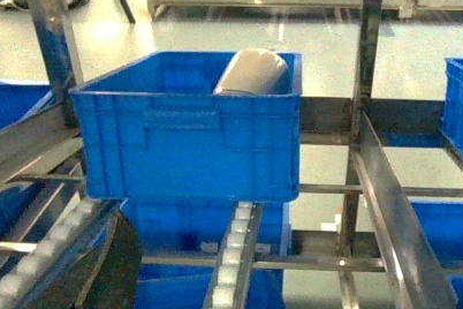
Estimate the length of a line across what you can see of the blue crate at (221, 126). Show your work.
Actual size ≈ 29.9 cm
Edges: (80, 125), (298, 127)
Size in pixels = √((298 − 80)² + (127 − 125)²) = 218 px
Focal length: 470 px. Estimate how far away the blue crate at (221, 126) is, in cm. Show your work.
Distance from the camera = focal length × actual size / size in pixels = 470 × 29.9 / 218 = 64.5 cm
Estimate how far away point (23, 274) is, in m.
0.515
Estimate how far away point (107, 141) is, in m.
0.643
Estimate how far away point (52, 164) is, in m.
0.906
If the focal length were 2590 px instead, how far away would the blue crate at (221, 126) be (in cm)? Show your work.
Distance from the camera = focal length × actual size / size in pixels = 2590 × 29.9 / 218 = 355.2 cm
